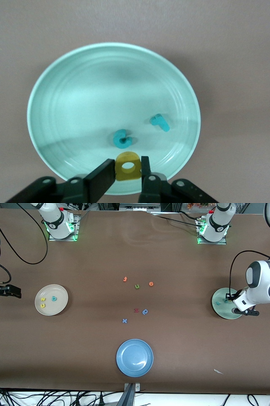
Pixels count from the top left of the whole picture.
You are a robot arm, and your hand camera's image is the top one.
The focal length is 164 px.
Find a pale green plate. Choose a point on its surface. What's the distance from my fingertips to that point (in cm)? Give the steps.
Where the fingertips would meet: pixel (126, 165), depth ~ 16.4 cm
Pale green plate: pixel (84, 84), depth ~ 19.0 cm
Ahead = object depth - fingertip depth = 19.0 - 16.4 = 2.6 cm
Right of the fingertips ~ -5.0 cm
Down from the fingertips ~ -8.4 cm
Total distance = sqrt(ahead**2 + right**2 + down**2) = sqrt(2.6**2 + (-5.0)**2 + (-8.4)**2) = 10.1 cm
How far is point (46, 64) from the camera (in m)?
0.187
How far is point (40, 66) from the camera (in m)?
0.187
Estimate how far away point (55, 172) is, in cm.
20.6
